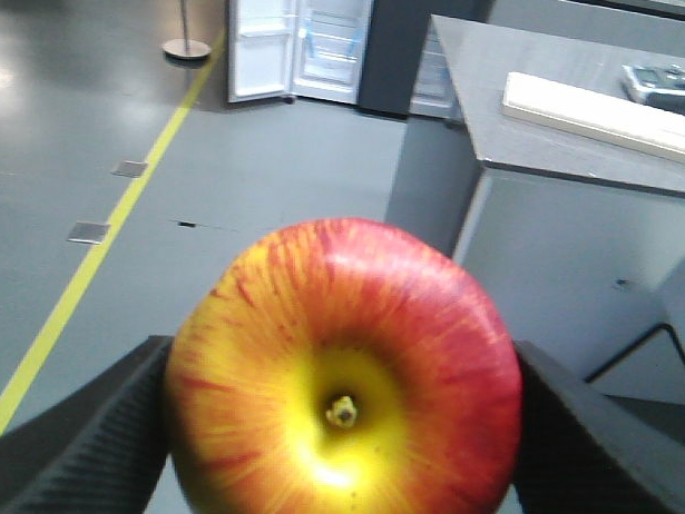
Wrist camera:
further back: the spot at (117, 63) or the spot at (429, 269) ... the spot at (117, 63)
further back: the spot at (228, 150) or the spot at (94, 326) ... the spot at (228, 150)
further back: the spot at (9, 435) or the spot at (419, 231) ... the spot at (419, 231)
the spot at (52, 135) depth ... 2.47 m
